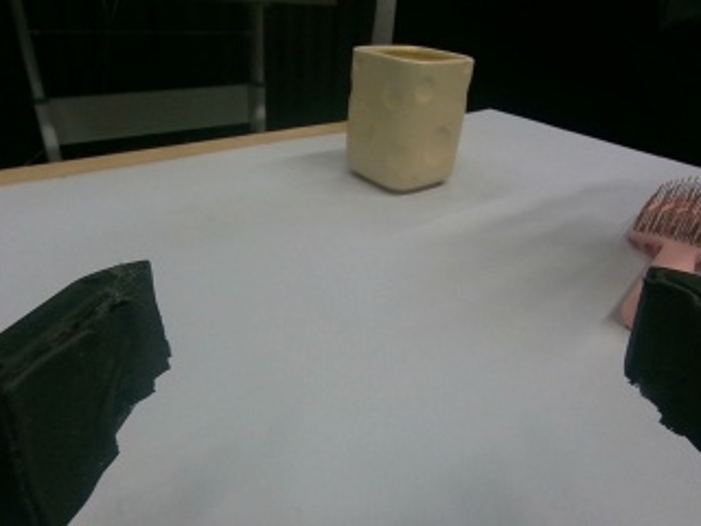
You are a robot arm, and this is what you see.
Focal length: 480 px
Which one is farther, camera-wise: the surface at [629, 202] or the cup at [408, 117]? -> The surface at [629, 202] is farther.
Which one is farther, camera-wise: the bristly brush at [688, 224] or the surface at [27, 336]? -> The bristly brush at [688, 224] is farther.
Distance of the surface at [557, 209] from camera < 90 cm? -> Yes
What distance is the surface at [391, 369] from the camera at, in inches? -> The camera is 8.9 in from the surface at [391, 369].
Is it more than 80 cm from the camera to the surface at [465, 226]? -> No
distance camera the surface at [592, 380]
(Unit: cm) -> I'd estimate 23.3 cm.
